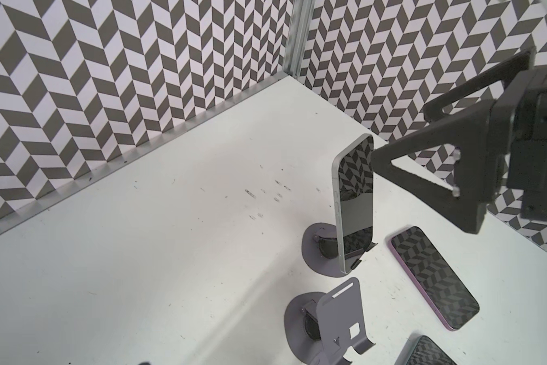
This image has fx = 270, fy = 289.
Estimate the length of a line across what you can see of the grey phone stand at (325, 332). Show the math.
Actual size ≈ 9.5 cm
Edge pixels: (288, 345), (363, 320)
Size in the image = √((363 - 288)² + (345 - 320)²) = 79 px
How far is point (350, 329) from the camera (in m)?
0.292
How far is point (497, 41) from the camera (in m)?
0.438
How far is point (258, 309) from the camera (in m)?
0.339
